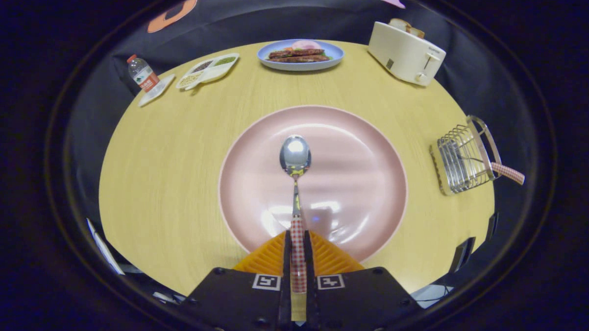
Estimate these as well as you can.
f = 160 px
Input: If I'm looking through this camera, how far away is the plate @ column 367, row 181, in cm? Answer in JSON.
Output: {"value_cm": 16.5}
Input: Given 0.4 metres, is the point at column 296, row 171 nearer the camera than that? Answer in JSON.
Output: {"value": true}
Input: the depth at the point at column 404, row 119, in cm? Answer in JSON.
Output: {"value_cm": 21.1}
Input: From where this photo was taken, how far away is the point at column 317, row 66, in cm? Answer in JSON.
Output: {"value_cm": 24.3}
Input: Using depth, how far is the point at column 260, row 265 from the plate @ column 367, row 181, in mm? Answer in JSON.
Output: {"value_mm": 145}
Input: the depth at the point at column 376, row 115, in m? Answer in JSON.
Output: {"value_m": 0.215}
